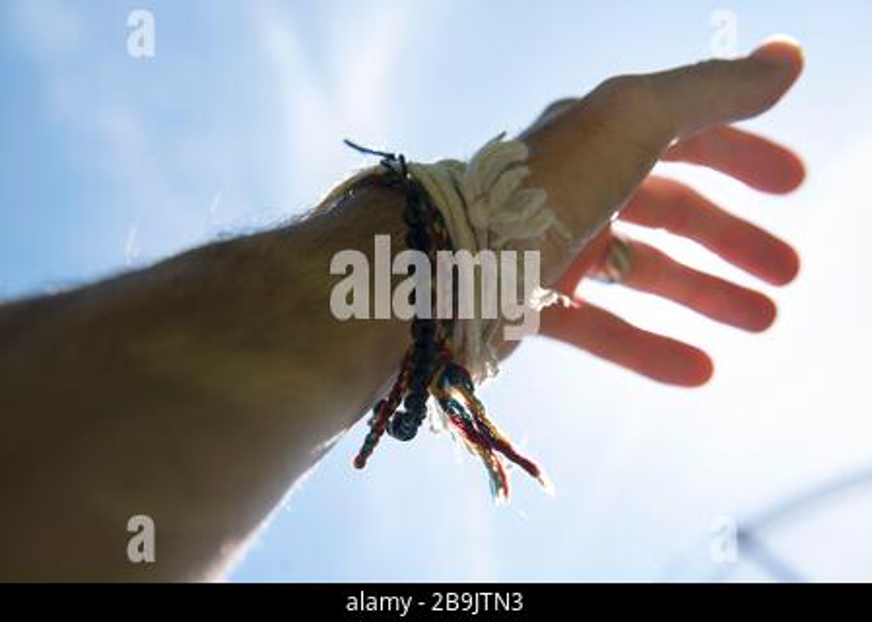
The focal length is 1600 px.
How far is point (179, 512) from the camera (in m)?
0.359
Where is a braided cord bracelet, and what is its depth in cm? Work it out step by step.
Pixel: (436, 350)
Opposite edges: (393, 156), (498, 498)
Apparent size = √((498 − 393)² + (498 − 156)²) = 358 px
True size ≈ 10.0 cm
Depth = focal length × true size / apparent size = 1600 × 10.0 / 358 = 44.7 cm
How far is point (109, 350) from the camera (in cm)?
36.9
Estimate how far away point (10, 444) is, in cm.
35.3
